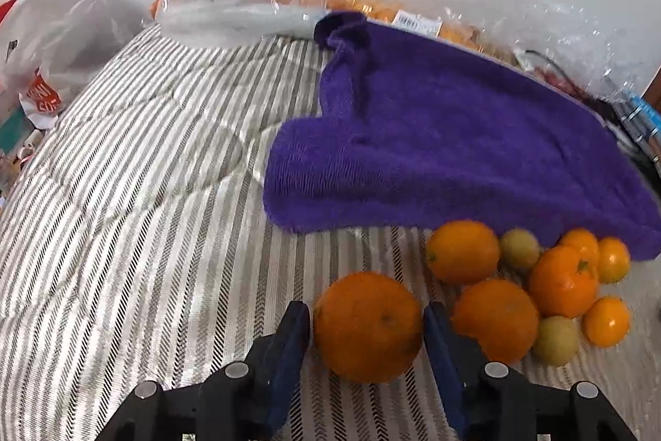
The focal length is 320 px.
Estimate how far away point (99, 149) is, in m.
0.14
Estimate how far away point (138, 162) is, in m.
0.15
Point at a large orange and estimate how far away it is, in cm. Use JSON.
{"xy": [367, 326], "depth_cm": 10.4}
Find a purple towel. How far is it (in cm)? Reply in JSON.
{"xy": [449, 145], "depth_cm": 21.3}
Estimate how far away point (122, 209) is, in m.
0.13
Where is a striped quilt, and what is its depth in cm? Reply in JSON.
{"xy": [114, 233], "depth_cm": 11.9}
